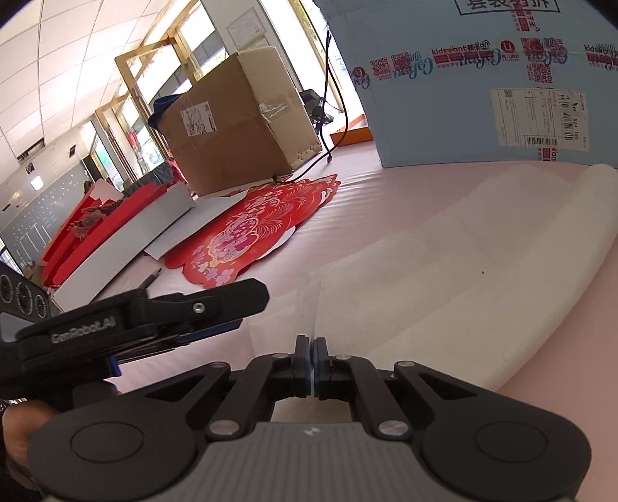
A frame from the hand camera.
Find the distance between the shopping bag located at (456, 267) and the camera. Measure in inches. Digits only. 7.6
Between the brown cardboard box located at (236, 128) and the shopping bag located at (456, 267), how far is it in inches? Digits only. 21.0
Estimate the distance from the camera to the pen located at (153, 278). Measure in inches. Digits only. 16.5
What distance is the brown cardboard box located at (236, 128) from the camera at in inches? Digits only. 21.3
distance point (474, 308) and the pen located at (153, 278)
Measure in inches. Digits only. 17.4
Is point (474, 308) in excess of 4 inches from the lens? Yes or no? yes
